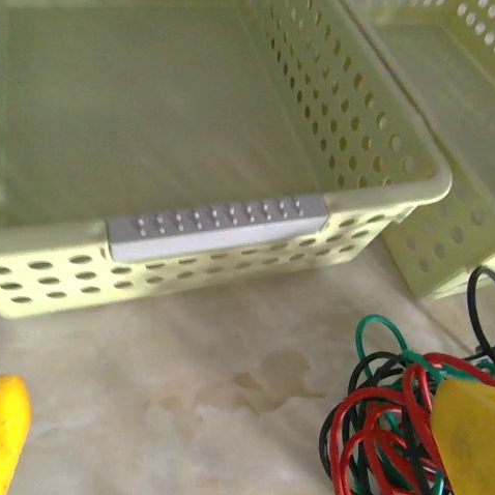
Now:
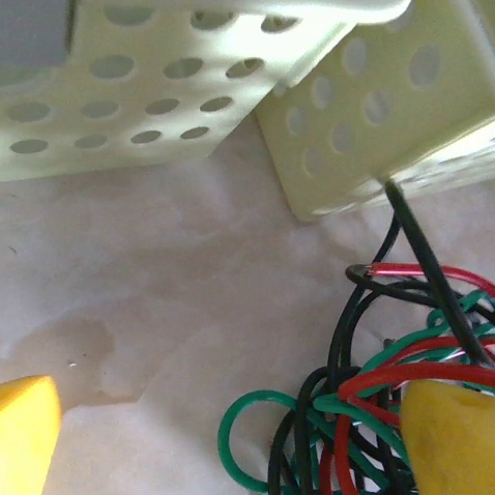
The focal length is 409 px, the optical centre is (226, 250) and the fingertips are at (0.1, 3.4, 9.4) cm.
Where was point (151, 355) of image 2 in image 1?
[331, 372]
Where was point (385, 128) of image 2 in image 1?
[463, 246]
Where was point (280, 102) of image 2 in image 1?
[397, 230]
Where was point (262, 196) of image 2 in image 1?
[390, 282]
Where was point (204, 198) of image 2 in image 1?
[353, 284]
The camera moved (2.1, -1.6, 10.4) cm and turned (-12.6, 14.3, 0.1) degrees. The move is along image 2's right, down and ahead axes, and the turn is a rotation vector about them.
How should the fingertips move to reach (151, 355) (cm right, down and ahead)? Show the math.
Match in image 1: (331, 372)
Lens distortion: small
With the camera's turn undone = (331, 372) rotated by (12.6, -14.3, -0.1) degrees = (224, 276)
Parallax in y = 276 - 355 = -79 px
Pixels from centre = 276 - 250 = 26 px
Depth = (focal length × move down - pixels from centre × move ahead) / parallax = (409 × (-1.6) - 26 × 10.4) / (-79) = (-654.4 - 270.4) / (-79) = -924.8 / (-79) = 11.7 cm
Right of the camera = (x - centre x) × depth / focal length = (151 - 226) × 11.7 / 409 = -2.1 cm
Down from the camera = (y - centre y) × depth / focal length = (355 - 250) × 11.7 / 409 = 3.0 cm
From the fingertips = (right, down, depth) - fingertips = (-2.1, 3.0, 11.7) - (0.1, 3.4, 9.4) = (-2.2, -0.4, 2.3) cm
If I closed now, would that point be between the fingertips? no
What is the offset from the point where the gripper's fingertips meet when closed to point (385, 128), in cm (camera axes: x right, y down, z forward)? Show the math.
Match in image 1: (463, 246)
Lens distortion: small, but there's too little parallax to triangulate reliably
Depth ≈ 10.5 cm
Right of the camera = (x - centre x) × depth / focal length = (385 - 226) × 10.5 / 409 = 4.1 cm
Down from the camera = (y - centre y) × depth / focal length = (128 - 250) × 10.5 / 409 = -3.1 cm
From the fingertips = (right, down, depth) - fingertips = (4.1, -3.1, 10.5) - (0.1, 3.4, 9.4) = (4.0, -6.5, 1.1) cm
If I closed now, would that point be between the fingertips? no
